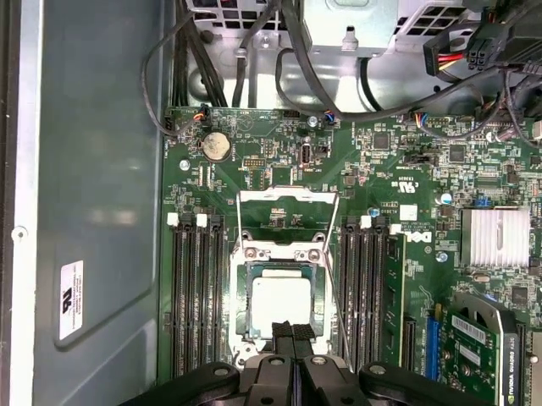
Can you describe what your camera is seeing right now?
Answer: I'm looking down into an open computer case with a green Dell motherboard, a processor in an open socket, memory slots on both sides and cables along the top, with my black gripper at the bottom edge.
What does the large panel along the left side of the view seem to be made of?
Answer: It seems to be made of grey metal.
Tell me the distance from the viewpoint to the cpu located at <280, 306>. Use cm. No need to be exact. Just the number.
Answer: 24
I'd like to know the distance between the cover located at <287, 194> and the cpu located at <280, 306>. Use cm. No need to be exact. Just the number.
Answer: 8
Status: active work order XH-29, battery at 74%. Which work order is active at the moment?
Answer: The active work order is XH-29.
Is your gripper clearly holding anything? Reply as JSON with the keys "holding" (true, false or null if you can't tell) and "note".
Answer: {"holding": null, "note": "The fingertips overlap the lower edge of the processor socket in the view, but it isn't clear whether they are touching or gripping it."}
